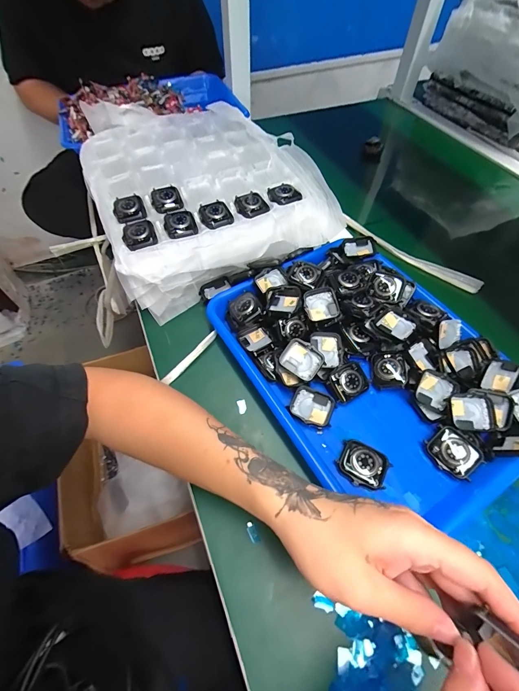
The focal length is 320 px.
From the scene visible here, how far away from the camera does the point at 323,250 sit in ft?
1.444

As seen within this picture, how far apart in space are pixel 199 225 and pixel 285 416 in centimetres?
25.4

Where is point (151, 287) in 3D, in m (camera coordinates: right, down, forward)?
(-0.134, -0.073, 0.396)

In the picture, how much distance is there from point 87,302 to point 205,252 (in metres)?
1.151

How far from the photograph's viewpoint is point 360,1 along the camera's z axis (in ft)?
3.777

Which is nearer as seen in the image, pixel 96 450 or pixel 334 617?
pixel 334 617

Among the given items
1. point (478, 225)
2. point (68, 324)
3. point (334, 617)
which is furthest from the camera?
point (68, 324)

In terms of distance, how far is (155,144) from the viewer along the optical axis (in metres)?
0.500

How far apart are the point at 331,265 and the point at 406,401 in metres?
0.192

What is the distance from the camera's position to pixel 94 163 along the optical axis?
48.9cm

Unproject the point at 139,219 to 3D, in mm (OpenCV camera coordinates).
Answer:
(-154, -163, 409)

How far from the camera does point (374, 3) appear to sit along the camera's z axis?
3.912ft

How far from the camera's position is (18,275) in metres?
1.396

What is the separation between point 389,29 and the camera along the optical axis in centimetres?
131.5

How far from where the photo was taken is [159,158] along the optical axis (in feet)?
1.555

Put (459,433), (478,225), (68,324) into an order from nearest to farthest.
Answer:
(459,433) → (478,225) → (68,324)

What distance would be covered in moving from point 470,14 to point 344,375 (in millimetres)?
762

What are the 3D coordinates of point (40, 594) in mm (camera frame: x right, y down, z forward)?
(-251, 287, 366)

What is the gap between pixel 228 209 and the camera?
0.415 metres

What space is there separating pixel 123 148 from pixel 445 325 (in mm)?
530

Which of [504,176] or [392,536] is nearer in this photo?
[392,536]

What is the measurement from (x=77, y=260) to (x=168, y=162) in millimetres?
1254

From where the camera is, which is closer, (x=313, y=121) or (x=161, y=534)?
(x=161, y=534)
